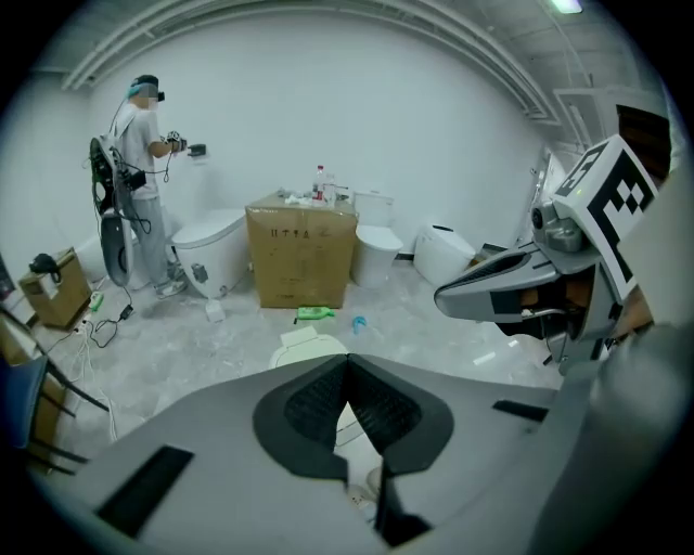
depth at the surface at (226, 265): 39.8 inches.
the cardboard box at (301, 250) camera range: 32.8 inches.
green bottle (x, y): (316, 313)
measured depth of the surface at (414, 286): 60.0 inches.
